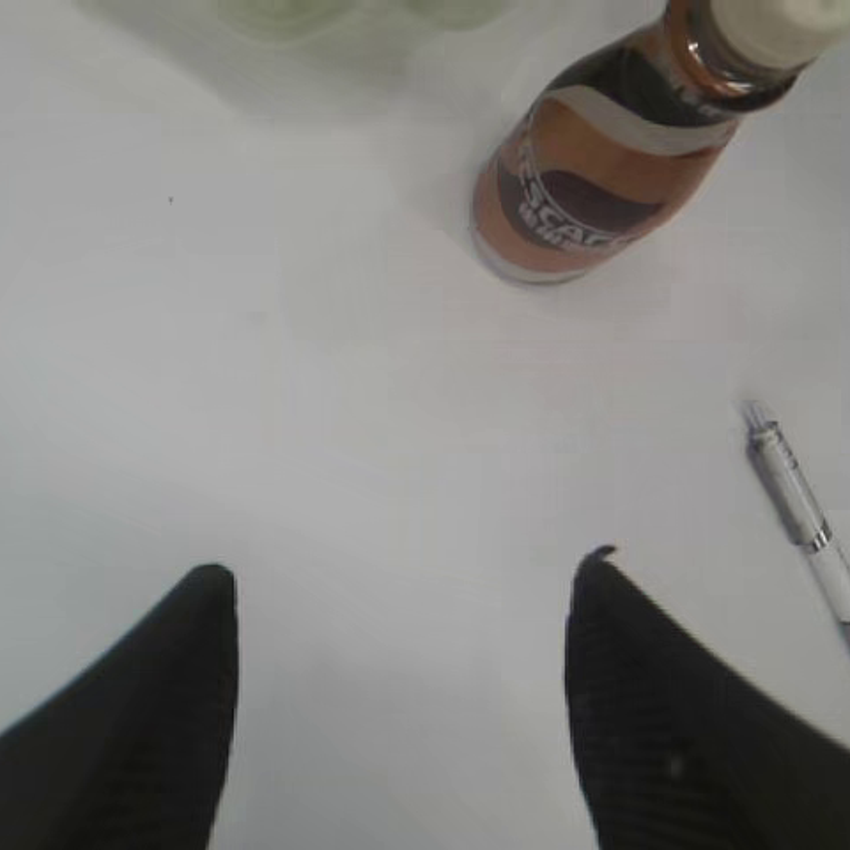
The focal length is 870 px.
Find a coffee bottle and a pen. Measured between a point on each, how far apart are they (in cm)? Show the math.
Coffee bottle: pixel (618, 142), depth ≈ 24.4 cm
Pen: pixel (774, 461), depth ≈ 34.7 cm
Offset in the image plane ≈ 13.1 cm
Depth offset = 34.7 - 24.4 = 10.3 cm
Total distance = √(offset in the image plane² + depth offset²) = √(13.1² + 10.3²) = 16.7 cm
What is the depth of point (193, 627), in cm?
9.8
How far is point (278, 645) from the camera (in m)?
0.307
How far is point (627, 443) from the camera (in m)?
0.344
